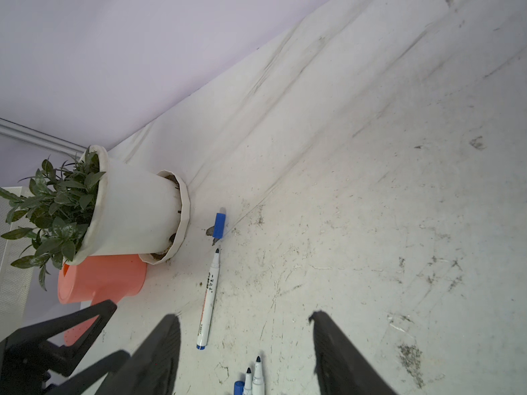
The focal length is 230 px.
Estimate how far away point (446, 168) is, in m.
0.189
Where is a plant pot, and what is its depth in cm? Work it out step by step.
Position in the image: (142, 206)
Edges: (94, 207), (186, 227)
Apparent size = √((186 - 94)² + (227 - 207)²) = 94 px
True size ≈ 13.6 cm
Depth = focal length × true size / apparent size = 230 × 13.6 / 94 = 33.3 cm
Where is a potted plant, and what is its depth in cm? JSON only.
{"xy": [102, 207], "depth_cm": 28.5}
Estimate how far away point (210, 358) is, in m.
0.305
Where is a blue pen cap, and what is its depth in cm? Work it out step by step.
Position in the image: (218, 231)
Edges: (217, 238), (221, 213)
Apparent size = √((221 - 217)² + (238 - 213)²) = 25 px
True size ≈ 3.5 cm
Depth = focal length × true size / apparent size = 230 × 3.5 / 25 = 32.2 cm
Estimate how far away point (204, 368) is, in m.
0.309
